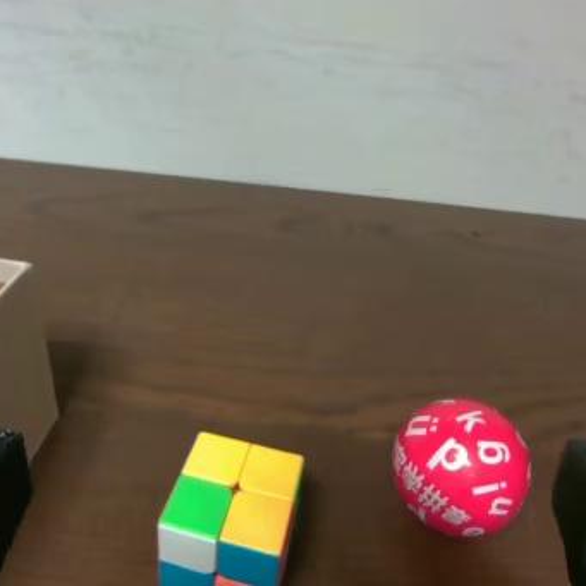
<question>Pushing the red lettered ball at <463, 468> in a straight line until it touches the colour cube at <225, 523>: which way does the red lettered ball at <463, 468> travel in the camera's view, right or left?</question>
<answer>left</answer>
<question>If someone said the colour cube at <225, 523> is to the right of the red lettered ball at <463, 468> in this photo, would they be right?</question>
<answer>no</answer>
